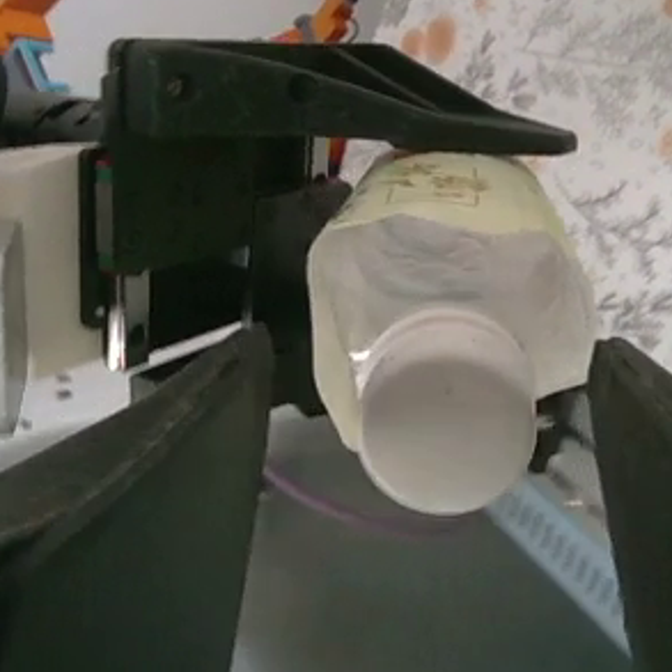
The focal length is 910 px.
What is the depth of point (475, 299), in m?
0.17
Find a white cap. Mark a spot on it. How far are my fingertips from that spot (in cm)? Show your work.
Where the fingertips would meet: at (429, 351), depth ≈ 14.9 cm
White cap: at (443, 418), depth ≈ 14.4 cm
Forward = object depth − fingertip depth = 14.4 − 14.9 = -0.5 cm
Right of the fingertips ≈ 0.2 cm
Down from the fingertips ≈ 1.0 cm
Total distance = √(forward² + right² + down²) = √((-0.5)² + 0.2² + 1.0²) = 1.1 cm
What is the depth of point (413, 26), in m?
0.73
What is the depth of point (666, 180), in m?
0.50
